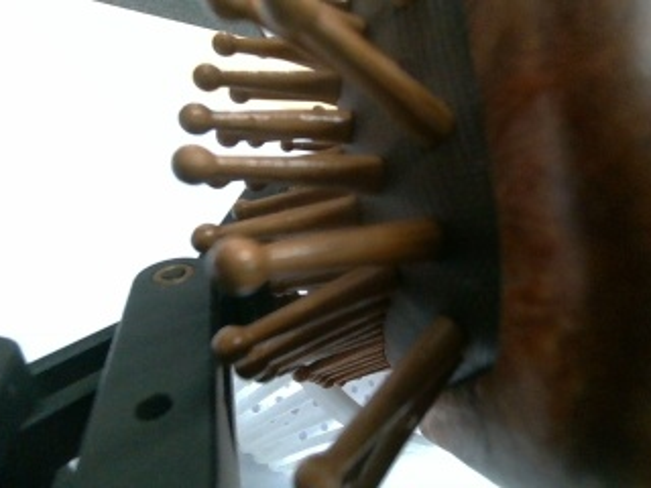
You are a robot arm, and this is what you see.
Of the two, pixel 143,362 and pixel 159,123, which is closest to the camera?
Pixel 143,362 is the nearer one.
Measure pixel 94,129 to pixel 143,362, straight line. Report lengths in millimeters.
Straight line: 199mm.
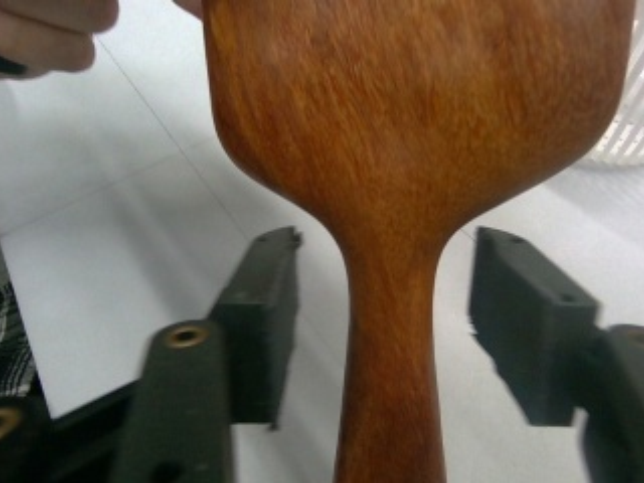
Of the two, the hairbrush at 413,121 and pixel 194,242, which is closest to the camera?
The hairbrush at 413,121 is the nearer one.
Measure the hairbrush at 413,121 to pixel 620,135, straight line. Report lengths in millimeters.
Straight line: 207mm.
